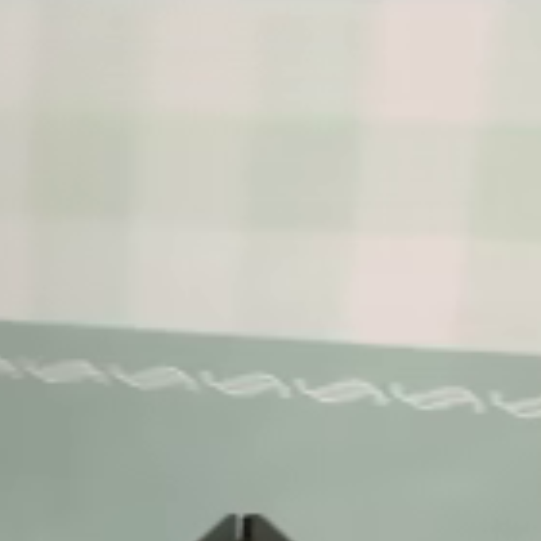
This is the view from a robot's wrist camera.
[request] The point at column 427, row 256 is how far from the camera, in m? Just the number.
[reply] 0.332
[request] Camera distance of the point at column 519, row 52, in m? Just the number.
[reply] 0.317
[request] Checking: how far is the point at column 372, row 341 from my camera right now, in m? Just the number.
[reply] 0.338
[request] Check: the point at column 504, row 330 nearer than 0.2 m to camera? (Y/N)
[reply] N
